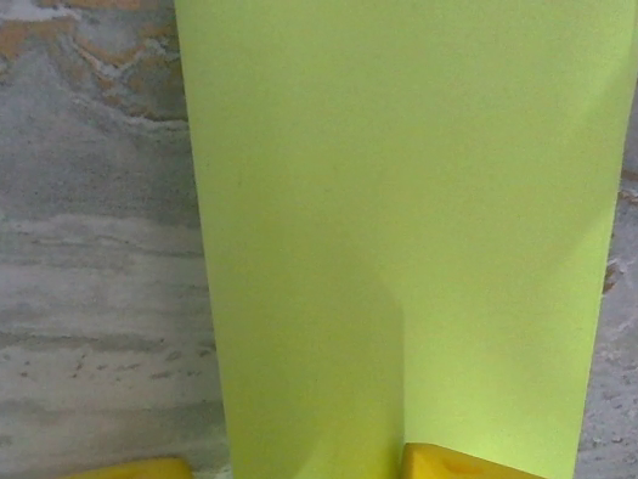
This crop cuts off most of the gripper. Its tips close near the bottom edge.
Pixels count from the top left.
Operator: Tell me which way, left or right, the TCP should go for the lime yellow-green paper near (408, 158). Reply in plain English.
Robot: Aligning the TCP with the lime yellow-green paper requires a shift to the right.
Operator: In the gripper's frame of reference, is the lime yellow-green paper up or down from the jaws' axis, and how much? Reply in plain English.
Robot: To bring the jaws onto the lime yellow-green paper vertically in the wrist view, the gripper should travel 0.057 metres up.
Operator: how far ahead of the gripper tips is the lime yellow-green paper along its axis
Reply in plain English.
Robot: The approach-axis offset between the TCP and the lime yellow-green paper is 0.015 metres.
